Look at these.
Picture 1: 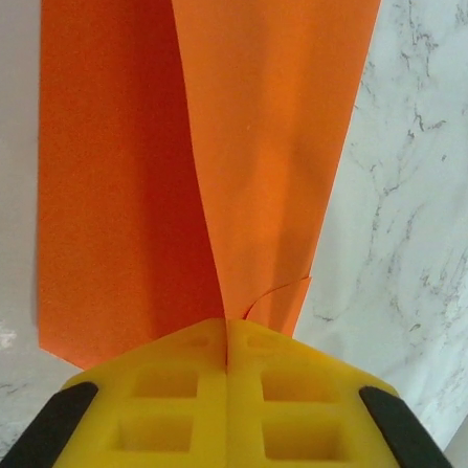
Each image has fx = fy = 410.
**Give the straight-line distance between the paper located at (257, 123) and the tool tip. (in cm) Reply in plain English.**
Straight-line range from the fingertips to the paper located at (257, 123): 5.7cm.

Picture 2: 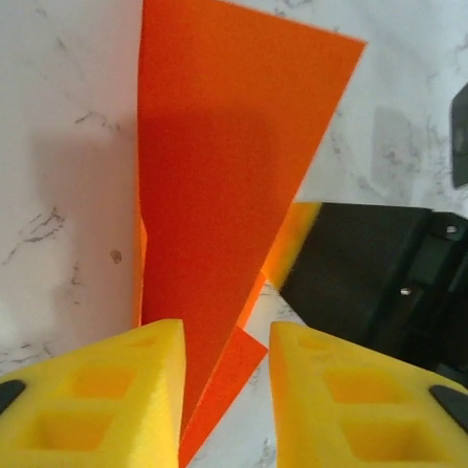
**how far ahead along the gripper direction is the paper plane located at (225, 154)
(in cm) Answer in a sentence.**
The approach depth from the fingertips to the paper plane located at (225, 154) is about 4.4cm.

